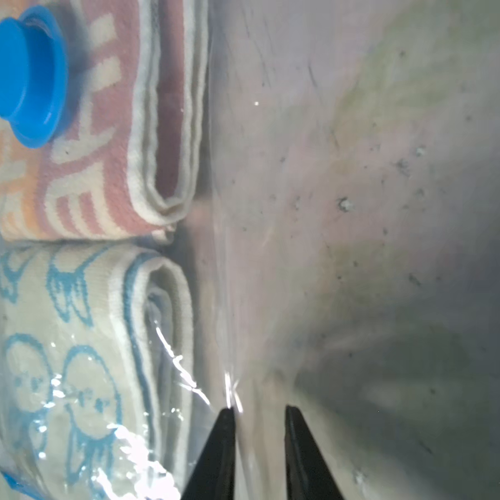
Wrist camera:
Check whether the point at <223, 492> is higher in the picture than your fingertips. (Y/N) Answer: N
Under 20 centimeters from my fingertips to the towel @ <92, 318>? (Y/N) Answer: Y
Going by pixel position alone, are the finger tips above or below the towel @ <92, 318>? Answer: below
